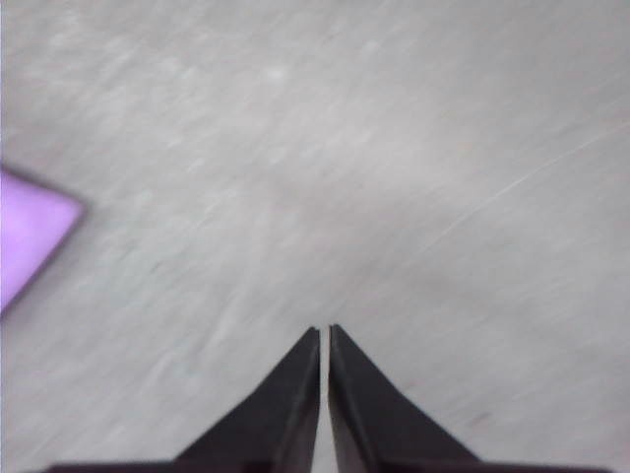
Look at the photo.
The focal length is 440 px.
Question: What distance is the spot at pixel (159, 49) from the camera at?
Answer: Its depth is about 39.1 cm.

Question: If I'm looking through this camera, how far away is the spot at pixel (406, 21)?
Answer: Roughly 41.8 cm from the viewpoint.

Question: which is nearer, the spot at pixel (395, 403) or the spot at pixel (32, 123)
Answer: Closer: the spot at pixel (395, 403)

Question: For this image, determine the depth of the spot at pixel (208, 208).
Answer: Somewhere near 34.1 cm.

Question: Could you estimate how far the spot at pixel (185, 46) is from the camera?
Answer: The depth is 39.4 cm.

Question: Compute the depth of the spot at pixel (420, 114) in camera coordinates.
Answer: Depth: 38.3 cm.

